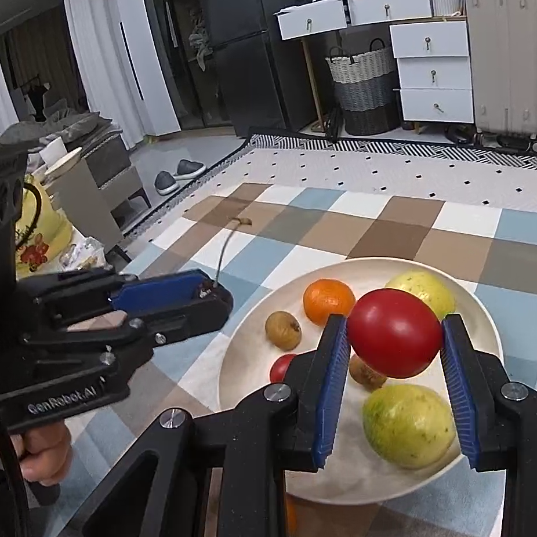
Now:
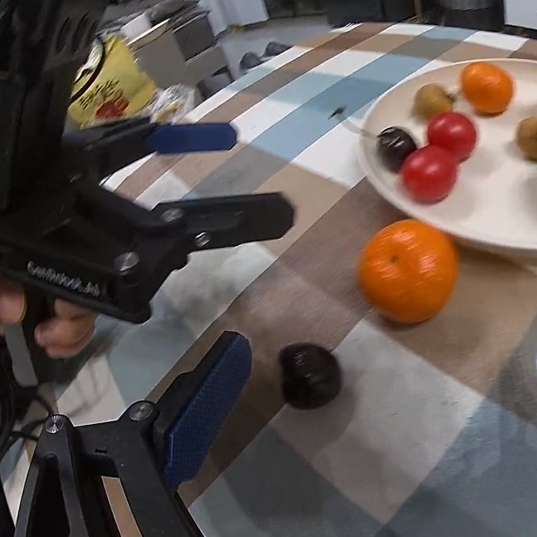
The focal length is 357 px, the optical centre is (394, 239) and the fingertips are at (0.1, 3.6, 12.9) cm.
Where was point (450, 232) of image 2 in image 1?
[289, 490]
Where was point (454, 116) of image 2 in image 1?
[292, 363]
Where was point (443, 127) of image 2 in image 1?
[283, 376]
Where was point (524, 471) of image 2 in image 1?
out of view
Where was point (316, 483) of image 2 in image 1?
out of view
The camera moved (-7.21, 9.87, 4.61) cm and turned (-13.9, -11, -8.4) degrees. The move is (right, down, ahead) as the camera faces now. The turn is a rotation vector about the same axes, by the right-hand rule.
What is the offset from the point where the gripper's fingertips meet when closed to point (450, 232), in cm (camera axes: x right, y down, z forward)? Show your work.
Same point in image 1: (289, 490)
Lens distortion: too large to triangulate
Depth ≈ 16.3 cm
Right of the camera = (x − centre x) × depth / focal length = (450 − 394) × 16.3 / 357 = 2.6 cm
Down from the camera = (y − centre y) × depth / focal length = (232 − 239) × 16.3 / 357 = -0.3 cm
From the fingertips = (right, down, depth) − fingertips = (2.6, -0.3, 16.3) − (0.1, 3.6, 12.9) = (2.5, -3.9, 3.4) cm
Would the fingertips close on that exact spot? no
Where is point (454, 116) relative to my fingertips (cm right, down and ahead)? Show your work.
Same point in image 1: (292, 363)
Lens distortion: too large to triangulate
Depth ≈ 21.5 cm
Right of the camera ≈ 3.9 cm
Down from the camera ≈ -7.8 cm
From the fingertips = (right, down, depth) − fingertips = (3.9, -7.8, 21.5) − (0.1, 3.6, 12.9) = (3.8, -11.4, 8.6) cm
Would the fingertips close on that exact spot? no
